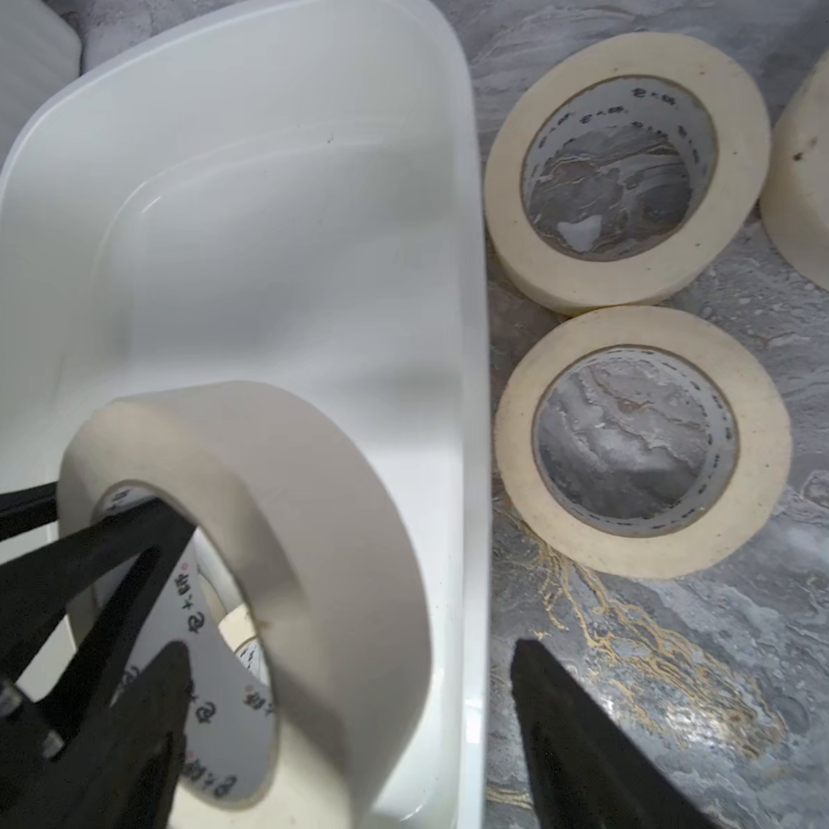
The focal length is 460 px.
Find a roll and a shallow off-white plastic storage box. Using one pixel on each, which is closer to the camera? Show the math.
Roll: pixel (660, 84), depth ≈ 21.3 cm
Shallow off-white plastic storage box: pixel (241, 226), depth ≈ 34.0 cm
Depths: 21.3 < 34.0
Closer: roll
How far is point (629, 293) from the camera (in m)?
0.213
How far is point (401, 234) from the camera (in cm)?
29.0
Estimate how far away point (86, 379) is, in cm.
38.1
